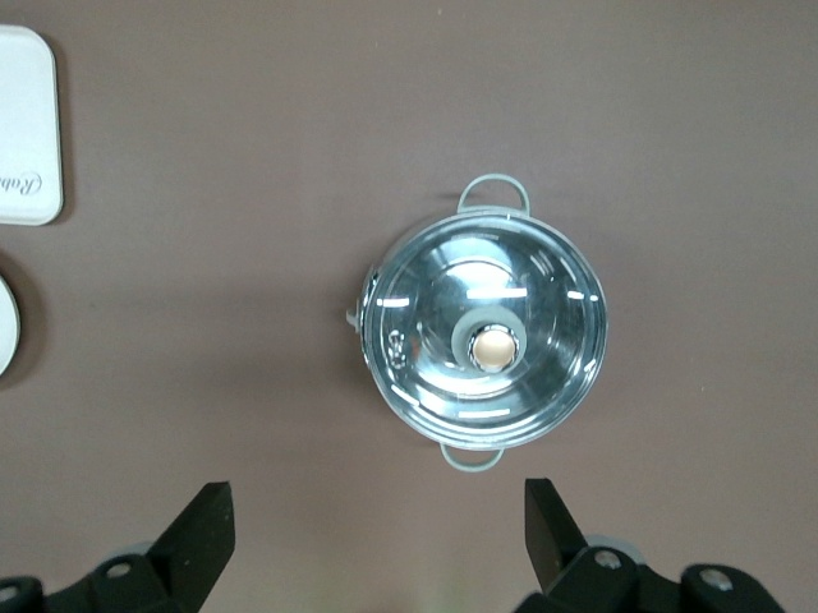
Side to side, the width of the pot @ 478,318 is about two hundred forty-two millimetres.
